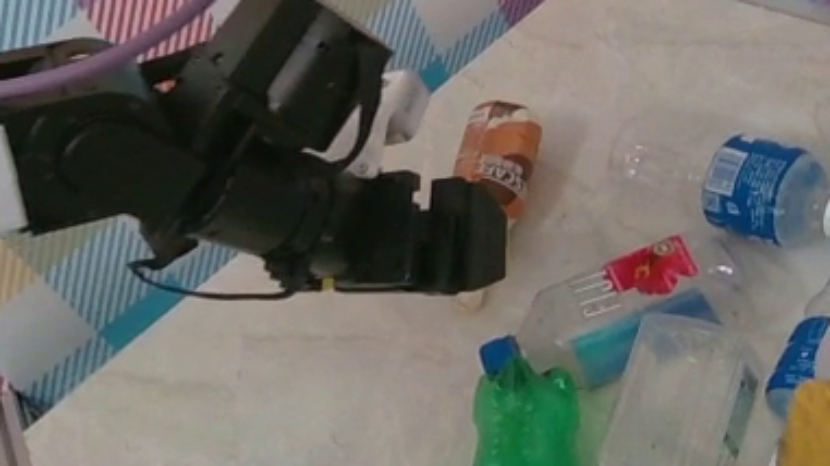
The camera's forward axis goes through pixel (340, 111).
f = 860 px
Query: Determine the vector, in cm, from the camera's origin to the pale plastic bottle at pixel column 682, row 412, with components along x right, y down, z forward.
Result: (17.7, 15.6, 44.1)
